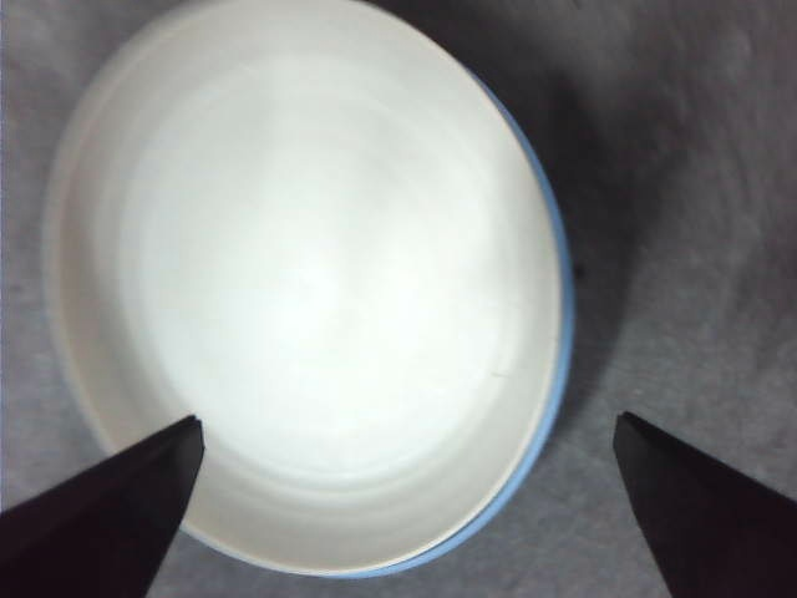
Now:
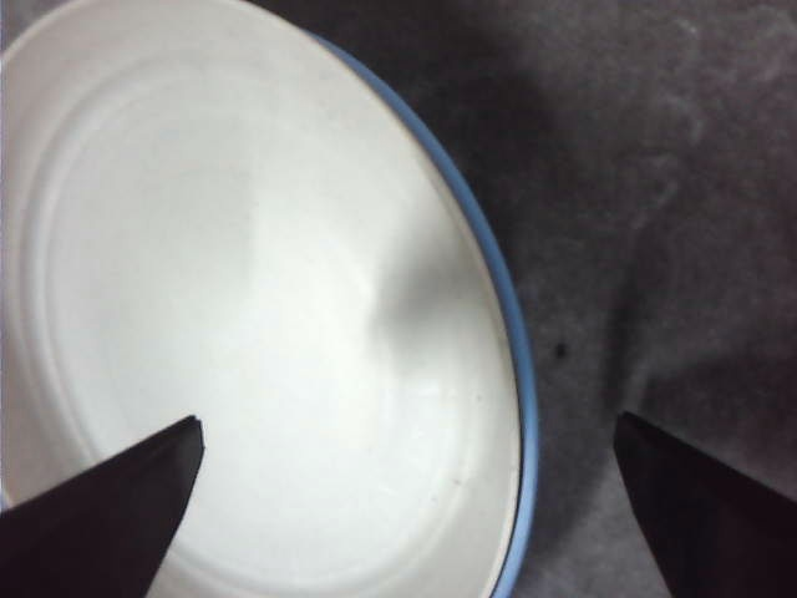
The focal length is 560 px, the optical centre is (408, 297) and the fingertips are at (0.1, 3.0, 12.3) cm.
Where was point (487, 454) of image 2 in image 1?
[525, 347]
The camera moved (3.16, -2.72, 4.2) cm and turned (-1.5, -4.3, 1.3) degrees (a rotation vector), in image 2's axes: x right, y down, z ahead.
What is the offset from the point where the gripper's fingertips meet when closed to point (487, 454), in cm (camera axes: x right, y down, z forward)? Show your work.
Match in image 1: (525, 347)
Lens distortion: small
With the camera's turn undone = (525, 347) rotated by (1.5, 4.3, -1.3) degrees = (570, 330)
Shift in y = 330 - 454 = -124 px
Pixels from centre = 330 - 297 = 33 px
Depth = (focal length × move down - pixels from centre × move ahead) / shift = (560 × (-2.72) - 33 × 4.2) / (-124) = (-1523.2 - 138.6) / (-124) = -1661.8 / (-124) = 13.4 cm
Right of the camera = (x - centre x) × depth / focal length = (487 - 408) × 13.4 / 560 = 1.9 cm
Down from the camera = (y - centre y) × depth / focal length = (454 - 297) × 13.4 / 560 = 3.8 cm
From the fingertips = (right, down, depth) - fingertips = (1.9, 3.8, 13.4) - (0.1, 3.0, 12.3) = (1.8, 0.8, 1.1) cm
If I closed now, would that point be between the fingertips? maybe
